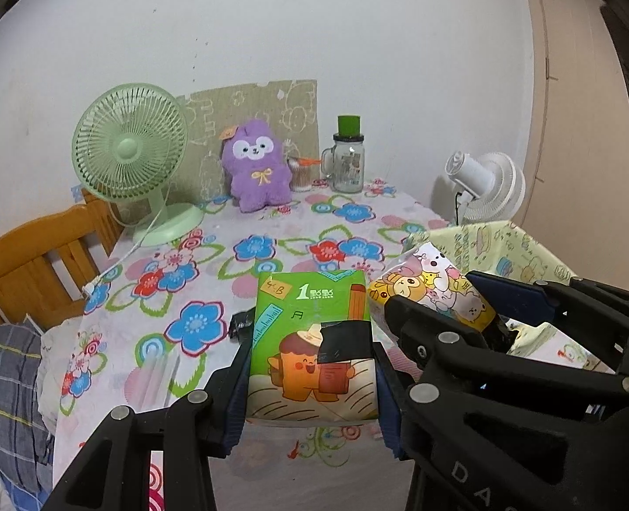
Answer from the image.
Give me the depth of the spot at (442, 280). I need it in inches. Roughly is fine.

5 inches.

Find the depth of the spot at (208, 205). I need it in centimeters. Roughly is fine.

63 centimeters.

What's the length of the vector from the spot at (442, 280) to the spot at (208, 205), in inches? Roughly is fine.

24 inches.

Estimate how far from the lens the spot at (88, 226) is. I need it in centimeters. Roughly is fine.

51 centimeters.

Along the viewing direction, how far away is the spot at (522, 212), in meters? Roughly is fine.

1.05 meters.

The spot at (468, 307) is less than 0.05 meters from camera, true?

No.

